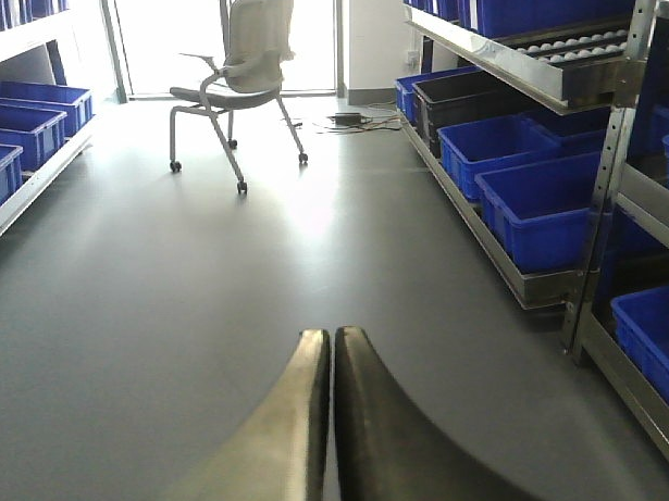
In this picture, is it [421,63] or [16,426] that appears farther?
[421,63]

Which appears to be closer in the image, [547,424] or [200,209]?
[547,424]

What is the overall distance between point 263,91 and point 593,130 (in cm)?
145.7

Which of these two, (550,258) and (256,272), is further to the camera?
(256,272)

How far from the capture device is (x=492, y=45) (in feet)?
5.047

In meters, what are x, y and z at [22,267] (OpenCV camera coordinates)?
(-1.144, 0.063, 1.991)

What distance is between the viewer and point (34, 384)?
1461 millimetres

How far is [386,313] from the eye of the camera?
5.522 ft

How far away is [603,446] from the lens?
122.3 cm

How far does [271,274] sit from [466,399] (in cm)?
83.1

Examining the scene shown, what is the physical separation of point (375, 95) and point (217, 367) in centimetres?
290.5

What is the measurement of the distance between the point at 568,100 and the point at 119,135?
2857 mm

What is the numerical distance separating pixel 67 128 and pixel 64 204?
1.481 ft

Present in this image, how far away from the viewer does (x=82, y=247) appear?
2116mm

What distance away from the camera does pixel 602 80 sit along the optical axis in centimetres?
121.5

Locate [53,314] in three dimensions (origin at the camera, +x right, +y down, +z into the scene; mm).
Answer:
(-893, 204, 1734)

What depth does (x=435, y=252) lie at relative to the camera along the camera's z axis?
2.007m

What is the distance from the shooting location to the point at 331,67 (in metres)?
4.111

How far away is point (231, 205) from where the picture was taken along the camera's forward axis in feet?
7.983

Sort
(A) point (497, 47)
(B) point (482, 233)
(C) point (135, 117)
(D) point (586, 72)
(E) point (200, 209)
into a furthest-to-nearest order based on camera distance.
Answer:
(C) point (135, 117), (E) point (200, 209), (B) point (482, 233), (A) point (497, 47), (D) point (586, 72)

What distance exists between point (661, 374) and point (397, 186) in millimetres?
1599

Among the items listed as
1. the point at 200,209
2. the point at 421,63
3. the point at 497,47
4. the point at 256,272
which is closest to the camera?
the point at 497,47

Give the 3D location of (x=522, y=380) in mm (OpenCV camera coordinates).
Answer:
(483, 335, 1410)
